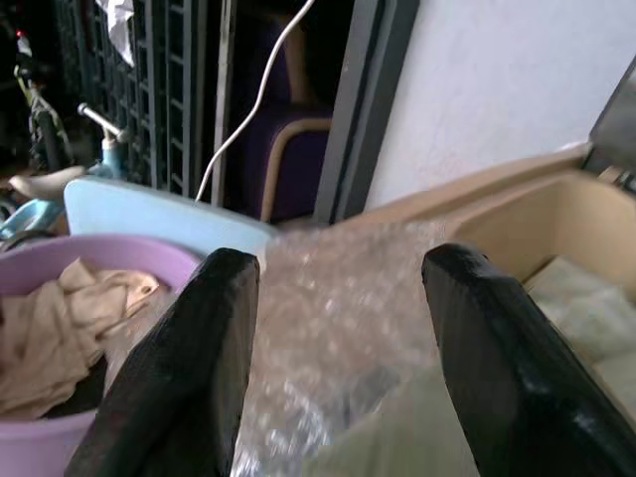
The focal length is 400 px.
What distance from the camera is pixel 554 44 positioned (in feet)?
1.631

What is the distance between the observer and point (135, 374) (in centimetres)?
6.1

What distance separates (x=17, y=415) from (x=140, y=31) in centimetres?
121.7

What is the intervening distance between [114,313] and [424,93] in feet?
1.888

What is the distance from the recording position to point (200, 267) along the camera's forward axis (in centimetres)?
8.8

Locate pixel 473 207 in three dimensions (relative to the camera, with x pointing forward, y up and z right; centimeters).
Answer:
(25.2, 1.6, 9.7)

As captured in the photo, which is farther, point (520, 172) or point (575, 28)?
point (575, 28)

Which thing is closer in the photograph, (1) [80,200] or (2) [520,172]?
(2) [520,172]

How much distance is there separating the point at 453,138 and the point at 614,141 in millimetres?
326

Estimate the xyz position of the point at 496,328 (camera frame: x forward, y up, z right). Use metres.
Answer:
(0.065, -0.015, 0.029)

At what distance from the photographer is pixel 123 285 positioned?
23.17 inches

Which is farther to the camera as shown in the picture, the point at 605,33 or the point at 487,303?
the point at 605,33

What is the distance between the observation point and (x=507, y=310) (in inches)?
2.64

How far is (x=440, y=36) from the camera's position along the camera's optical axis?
2.017 feet

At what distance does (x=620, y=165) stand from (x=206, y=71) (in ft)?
3.841

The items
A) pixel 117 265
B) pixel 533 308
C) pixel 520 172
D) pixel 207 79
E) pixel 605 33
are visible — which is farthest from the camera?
pixel 207 79

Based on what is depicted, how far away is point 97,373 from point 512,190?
50.1 cm

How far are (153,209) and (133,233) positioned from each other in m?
0.063

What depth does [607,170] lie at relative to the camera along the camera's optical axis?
1.077 feet

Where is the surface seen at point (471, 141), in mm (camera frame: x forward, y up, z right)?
(618, 141, 235)

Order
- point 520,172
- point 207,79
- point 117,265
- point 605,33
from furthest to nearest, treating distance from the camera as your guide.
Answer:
point 207,79
point 117,265
point 605,33
point 520,172

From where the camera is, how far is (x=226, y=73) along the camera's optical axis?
1.263 meters

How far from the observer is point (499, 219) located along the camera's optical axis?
0.879ft
